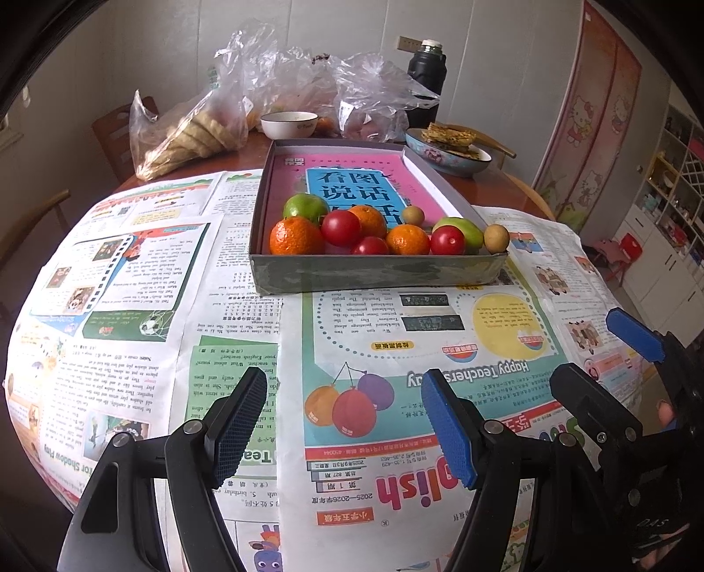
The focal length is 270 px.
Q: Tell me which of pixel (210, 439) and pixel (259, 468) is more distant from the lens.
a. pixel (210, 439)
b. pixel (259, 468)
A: b
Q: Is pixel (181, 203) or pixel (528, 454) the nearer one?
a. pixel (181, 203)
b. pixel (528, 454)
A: b
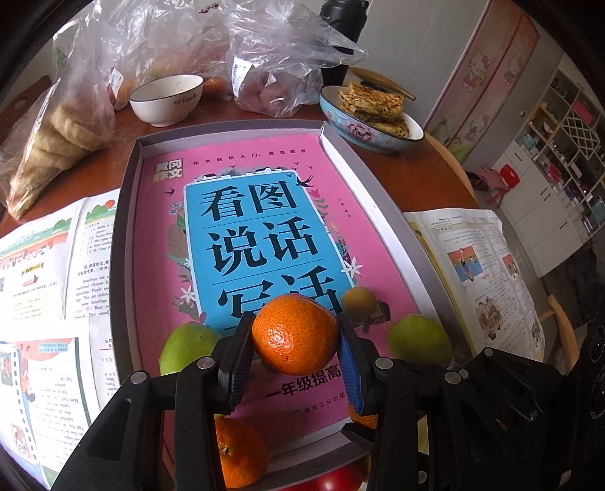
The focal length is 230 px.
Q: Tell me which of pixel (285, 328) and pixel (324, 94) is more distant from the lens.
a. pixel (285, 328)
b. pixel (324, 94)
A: b
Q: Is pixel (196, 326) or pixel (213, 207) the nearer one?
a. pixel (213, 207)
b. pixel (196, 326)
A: b
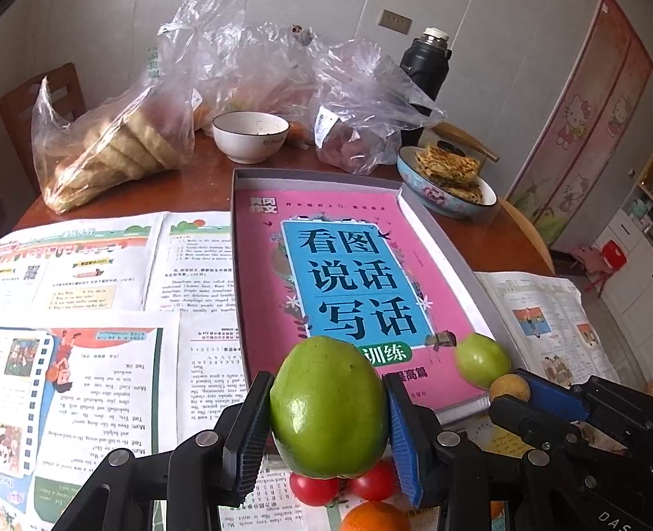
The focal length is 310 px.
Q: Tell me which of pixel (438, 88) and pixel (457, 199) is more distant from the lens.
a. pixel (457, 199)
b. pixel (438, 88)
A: b
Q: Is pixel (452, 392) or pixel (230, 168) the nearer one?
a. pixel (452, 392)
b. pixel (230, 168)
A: a
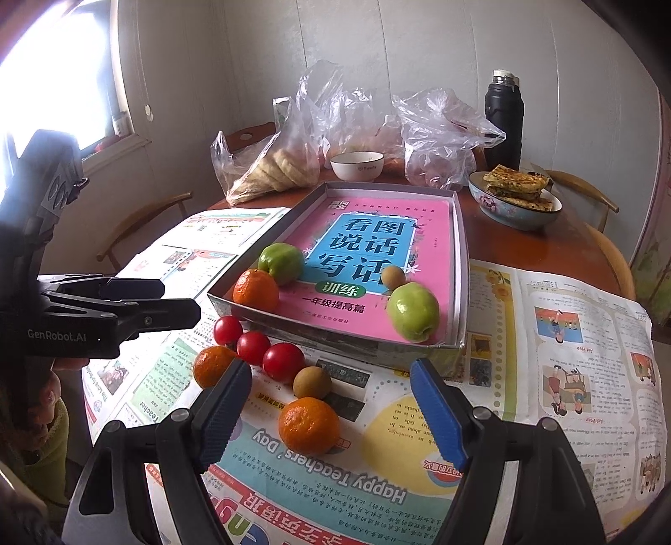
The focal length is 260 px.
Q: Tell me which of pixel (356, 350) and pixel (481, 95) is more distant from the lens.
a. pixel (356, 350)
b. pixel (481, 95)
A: b
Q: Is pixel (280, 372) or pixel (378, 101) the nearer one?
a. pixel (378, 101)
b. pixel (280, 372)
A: b
